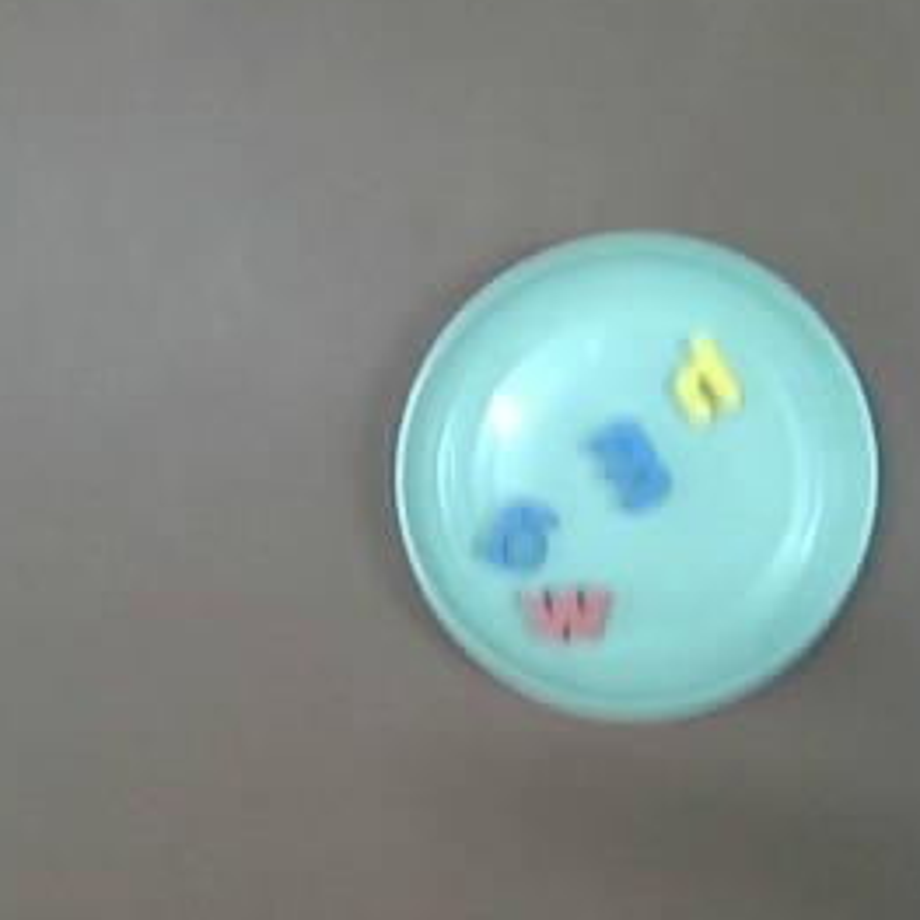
the green plate width (real): 7.9 in
